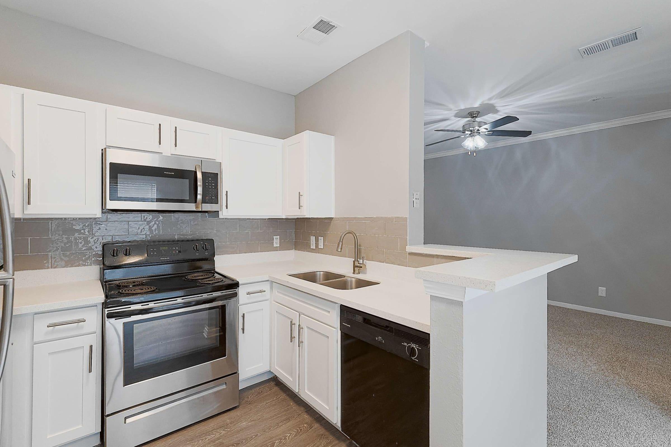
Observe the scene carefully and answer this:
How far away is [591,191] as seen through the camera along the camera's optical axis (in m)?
4.55

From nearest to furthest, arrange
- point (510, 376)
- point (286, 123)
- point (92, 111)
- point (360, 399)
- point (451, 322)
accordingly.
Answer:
point (451, 322), point (510, 376), point (360, 399), point (92, 111), point (286, 123)

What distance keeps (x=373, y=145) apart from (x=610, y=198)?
3.94 m

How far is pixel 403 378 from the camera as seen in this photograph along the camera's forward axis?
1507 mm

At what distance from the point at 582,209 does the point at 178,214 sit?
17.4ft

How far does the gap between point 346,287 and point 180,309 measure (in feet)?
3.96

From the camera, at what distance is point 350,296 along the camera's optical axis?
6.25ft

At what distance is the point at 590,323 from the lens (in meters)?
4.15

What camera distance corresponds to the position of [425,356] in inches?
55.0

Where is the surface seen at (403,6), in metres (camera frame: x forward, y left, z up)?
(2.09, -0.44, 1.43)

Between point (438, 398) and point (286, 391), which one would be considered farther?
point (286, 391)

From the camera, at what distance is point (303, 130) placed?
11.4 feet

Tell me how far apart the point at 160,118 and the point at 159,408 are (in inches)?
78.5

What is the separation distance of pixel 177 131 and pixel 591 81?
3921 mm

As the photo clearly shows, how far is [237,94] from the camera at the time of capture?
125 inches

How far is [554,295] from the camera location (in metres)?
5.05

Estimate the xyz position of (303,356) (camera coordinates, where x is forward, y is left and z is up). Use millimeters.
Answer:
(2230, 226, -936)

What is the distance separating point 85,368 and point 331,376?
56.3 inches

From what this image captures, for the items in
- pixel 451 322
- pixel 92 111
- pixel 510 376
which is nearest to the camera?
pixel 451 322

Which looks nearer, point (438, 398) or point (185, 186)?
point (438, 398)

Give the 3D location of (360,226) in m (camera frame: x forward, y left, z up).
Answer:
(2.75, -0.21, -0.03)

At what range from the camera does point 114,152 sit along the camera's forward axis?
6.98ft

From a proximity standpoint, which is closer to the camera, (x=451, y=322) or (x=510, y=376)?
(x=451, y=322)
